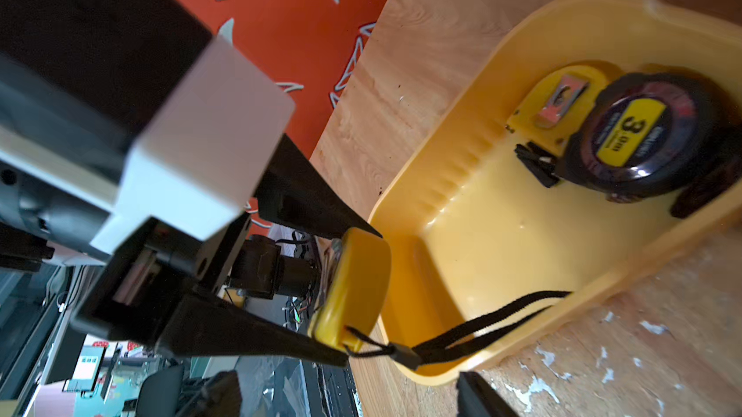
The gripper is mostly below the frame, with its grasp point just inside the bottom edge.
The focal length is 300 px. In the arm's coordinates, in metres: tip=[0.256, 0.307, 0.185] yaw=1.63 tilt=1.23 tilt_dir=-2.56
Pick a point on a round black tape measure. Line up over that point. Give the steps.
Round black tape measure: at (640, 148)
Going straight down, the gripper lands at: (579, 392)
Gap right in the image ≈ 0.077 m
Gap up in the image ≈ 0.106 m
Image right, in the arm's axes = (cos(yaw), sin(yaw)) = (cos(1.63), sin(1.63)) = (-0.059, 0.998)
Image up, in the arm's axes = (-sin(yaw), cos(yaw)) = (-0.998, -0.059)
Move = gap right × image right + gap up × image up = 0.077 × (-0.059, 0.998) + 0.106 × (-0.998, -0.059) = (-0.110, 0.071) m
Goal = tip + move = (0.256, 0.307) + (-0.110, 0.071) = (0.146, 0.378) m
Length of the move = √((-0.110)² + 0.071²) = 0.131 m
Lined up to begin with (within 0.02 m)? 0.131 ≥ 0.02, so no
